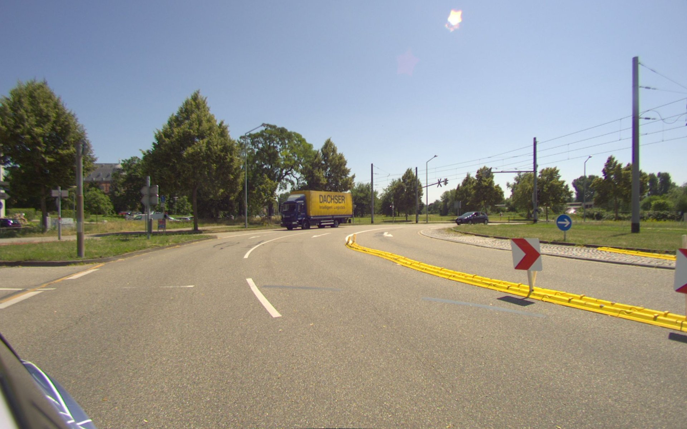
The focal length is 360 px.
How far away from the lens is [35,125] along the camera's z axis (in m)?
25.5

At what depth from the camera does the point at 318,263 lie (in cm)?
913

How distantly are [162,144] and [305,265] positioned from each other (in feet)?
93.0

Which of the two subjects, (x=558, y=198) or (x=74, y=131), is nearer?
(x=74, y=131)

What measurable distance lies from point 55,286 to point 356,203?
32.9m

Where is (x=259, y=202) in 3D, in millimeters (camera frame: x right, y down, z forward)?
(-13315, -1727, 60551)

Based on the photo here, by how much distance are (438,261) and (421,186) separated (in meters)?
58.6

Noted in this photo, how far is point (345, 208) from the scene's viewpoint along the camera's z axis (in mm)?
37299

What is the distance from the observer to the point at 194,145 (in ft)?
96.6

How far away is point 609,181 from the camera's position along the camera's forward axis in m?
56.2

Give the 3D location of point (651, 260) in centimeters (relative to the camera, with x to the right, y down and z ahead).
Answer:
(712, 104, 811)

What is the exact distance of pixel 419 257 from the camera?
9321 millimetres

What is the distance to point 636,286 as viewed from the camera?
5721mm

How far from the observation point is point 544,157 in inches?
1417

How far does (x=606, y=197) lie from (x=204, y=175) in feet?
195

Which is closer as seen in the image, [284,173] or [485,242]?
[485,242]

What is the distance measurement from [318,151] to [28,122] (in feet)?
96.5

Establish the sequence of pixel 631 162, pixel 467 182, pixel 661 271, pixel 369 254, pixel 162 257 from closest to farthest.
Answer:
pixel 661 271 → pixel 369 254 → pixel 162 257 → pixel 631 162 → pixel 467 182

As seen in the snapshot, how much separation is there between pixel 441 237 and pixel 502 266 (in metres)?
8.94

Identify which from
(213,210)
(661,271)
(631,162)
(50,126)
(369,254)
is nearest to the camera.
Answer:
(661,271)

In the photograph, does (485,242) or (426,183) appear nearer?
(485,242)

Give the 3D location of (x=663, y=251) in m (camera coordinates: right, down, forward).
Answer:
(8.09, 0.93, 8.87)

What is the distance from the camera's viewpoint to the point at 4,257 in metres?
10.9
